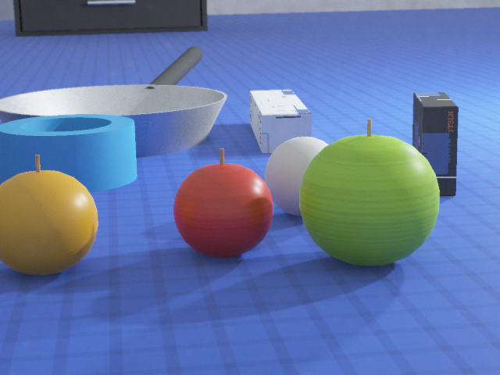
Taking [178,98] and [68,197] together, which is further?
[178,98]

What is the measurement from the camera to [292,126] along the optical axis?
2.971 ft

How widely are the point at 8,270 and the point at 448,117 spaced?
0.345 metres

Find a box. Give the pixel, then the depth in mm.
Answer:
(278, 118), 903 mm

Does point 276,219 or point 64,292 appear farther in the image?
point 276,219

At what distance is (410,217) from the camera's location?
53.0 cm

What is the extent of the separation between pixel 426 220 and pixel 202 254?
0.468 feet

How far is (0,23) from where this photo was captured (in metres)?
3.412

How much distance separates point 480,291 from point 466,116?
0.620 meters

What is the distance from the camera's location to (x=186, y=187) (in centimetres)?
57.1

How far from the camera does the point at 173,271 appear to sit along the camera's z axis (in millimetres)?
561

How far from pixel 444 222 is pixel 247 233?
164 millimetres

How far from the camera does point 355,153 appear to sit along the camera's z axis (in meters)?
0.537

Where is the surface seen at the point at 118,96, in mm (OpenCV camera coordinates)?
(-151, -105, 1091)

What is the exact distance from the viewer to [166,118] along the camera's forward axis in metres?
0.889

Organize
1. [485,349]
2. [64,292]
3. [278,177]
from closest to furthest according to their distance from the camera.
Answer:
1. [485,349]
2. [64,292]
3. [278,177]

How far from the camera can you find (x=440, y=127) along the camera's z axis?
0.718m

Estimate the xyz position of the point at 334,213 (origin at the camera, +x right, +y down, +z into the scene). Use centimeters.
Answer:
(4.7, 1.5, 53.2)
